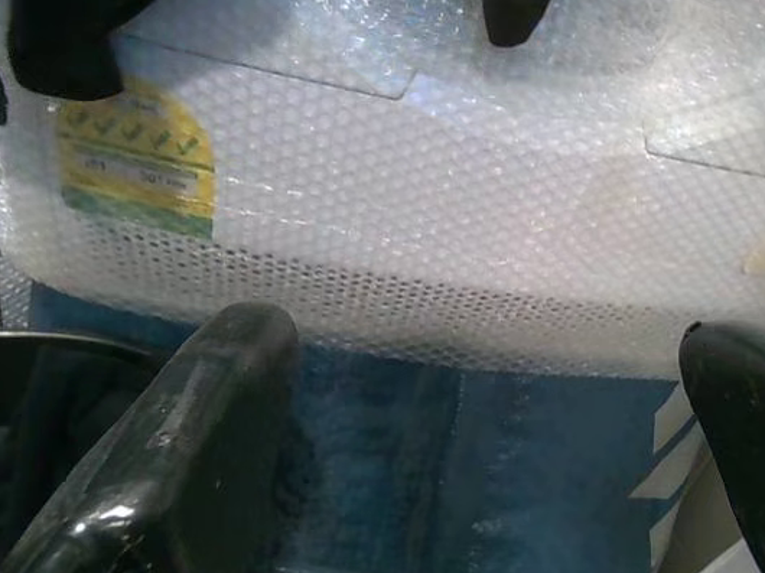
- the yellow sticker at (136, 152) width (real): 81 millimetres
